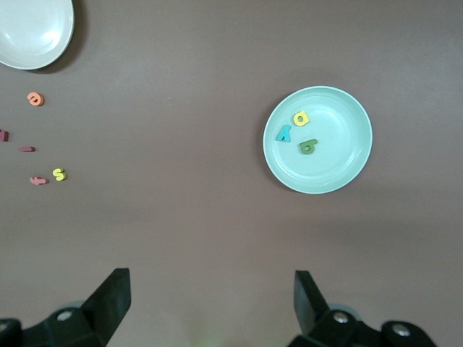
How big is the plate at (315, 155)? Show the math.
Physical size ≈ 19.7 cm
Edges: (263, 139), (372, 139)
Size in the image = 372 − 263 = 109 px
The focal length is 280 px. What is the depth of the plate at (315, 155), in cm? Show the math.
Depth = focal length × physical size ÷ size in the image = 280 × 19.7 ÷ 109 = 50.6 cm
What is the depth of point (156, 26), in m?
0.511
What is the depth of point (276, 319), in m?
0.633
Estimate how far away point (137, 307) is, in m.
0.648
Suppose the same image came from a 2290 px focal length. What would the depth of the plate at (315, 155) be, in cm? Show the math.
Depth = focal length × physical size ÷ size in the image = 2290 × 19.7 ÷ 109 = 413.9 cm
